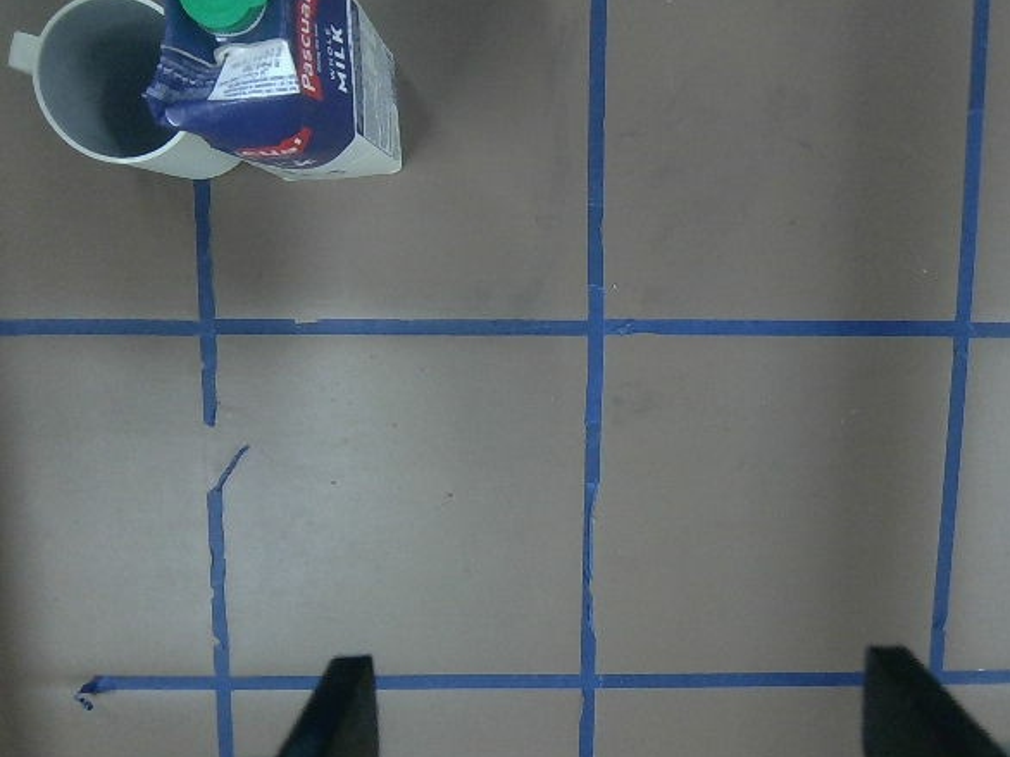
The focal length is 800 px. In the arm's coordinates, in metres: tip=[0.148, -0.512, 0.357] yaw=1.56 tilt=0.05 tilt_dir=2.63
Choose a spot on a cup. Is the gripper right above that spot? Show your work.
Cup: at (93, 59)
Where the gripper would land: (561, 433)
Error right in the image ≈ -0.248 m
Error up in the image ≈ 0.217 m
Image right, in the arm's axes = (cos(yaw), sin(yaw)) = (cos(1.56), sin(1.56)) = (0.011, 1.000)
Image up, in the arm's axes = (-sin(yaw), cos(yaw)) = (-1.000, 0.011)
Move = error right × image right + error up × image up = -0.248 × (0.011, 1.000) + 0.217 × (-1.000, 0.011) = (-0.220, -0.246) m
Target = tip + move = (0.148, -0.512) + (-0.220, -0.246) = (-0.072, -0.758) m
Length of the move = √((-0.220)² + (-0.246)²) = 0.330 m
Lined up (within 0.02 m)? 0.330 ≥ 0.02, so no
